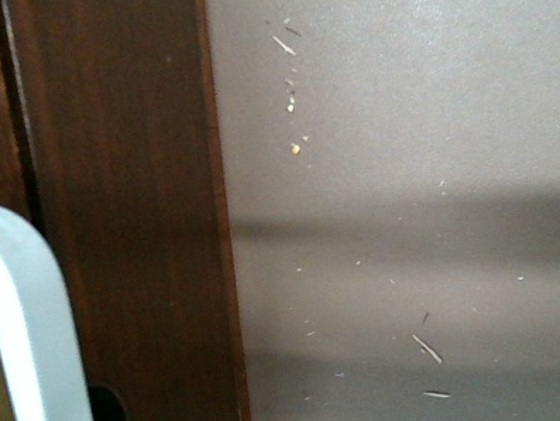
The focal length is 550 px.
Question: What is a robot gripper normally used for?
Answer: Grasping and holding objects.

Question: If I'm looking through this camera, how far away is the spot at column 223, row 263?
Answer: Its depth is about 25.0 centimeters.

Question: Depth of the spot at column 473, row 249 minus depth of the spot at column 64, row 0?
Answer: Close to 6.2 centimeters.

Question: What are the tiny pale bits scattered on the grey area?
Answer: They look like small crumbs and splinter-like debris.

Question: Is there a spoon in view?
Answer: No, there is no spoon in view.

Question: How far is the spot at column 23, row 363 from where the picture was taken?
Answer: Somewhere near 10.0 centimeters.

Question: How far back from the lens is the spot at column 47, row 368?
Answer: Estimated at 10.3 centimeters.

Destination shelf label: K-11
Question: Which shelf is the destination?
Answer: Shelf K-11

